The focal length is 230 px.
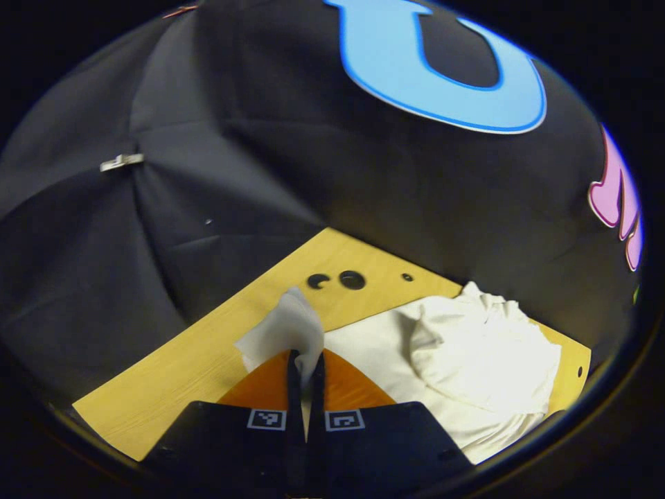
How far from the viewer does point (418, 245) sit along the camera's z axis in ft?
1.377

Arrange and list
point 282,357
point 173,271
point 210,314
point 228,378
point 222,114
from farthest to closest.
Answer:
point 173,271, point 222,114, point 210,314, point 228,378, point 282,357

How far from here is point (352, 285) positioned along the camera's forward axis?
1.363ft

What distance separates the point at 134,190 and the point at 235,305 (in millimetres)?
417

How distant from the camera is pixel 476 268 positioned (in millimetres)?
374

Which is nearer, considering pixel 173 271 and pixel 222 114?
pixel 222 114

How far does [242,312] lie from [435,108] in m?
0.439

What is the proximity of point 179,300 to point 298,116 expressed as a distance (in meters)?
0.620

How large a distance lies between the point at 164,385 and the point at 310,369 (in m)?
0.255

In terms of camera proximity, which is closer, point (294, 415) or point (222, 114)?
point (294, 415)

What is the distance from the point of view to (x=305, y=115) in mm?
307

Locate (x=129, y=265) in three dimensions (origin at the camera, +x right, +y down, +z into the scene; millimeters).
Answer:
(-520, 42, 394)

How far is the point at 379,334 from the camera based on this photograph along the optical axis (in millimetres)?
320

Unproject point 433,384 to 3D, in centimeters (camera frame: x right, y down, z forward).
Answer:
(15.7, 22.1, 24.4)

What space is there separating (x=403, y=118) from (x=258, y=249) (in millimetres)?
477

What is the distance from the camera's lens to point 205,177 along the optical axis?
426 mm

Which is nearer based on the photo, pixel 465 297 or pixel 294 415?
pixel 294 415

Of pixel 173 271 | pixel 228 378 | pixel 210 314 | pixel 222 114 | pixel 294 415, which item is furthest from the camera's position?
pixel 173 271

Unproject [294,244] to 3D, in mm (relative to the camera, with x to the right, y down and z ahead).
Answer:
(-98, -15, 560)

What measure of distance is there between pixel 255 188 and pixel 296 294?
38.7 cm

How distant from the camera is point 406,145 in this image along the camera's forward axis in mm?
281

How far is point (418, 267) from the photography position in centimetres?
48.7

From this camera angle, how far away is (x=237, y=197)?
0.473 meters
